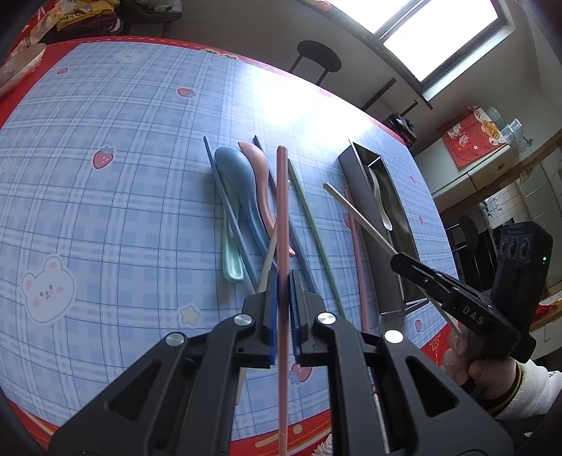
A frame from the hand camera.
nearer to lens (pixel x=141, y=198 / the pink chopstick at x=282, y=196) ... The pink chopstick at x=282, y=196
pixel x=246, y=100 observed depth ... 30.6 centimetres
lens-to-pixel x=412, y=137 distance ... 117.1 centimetres
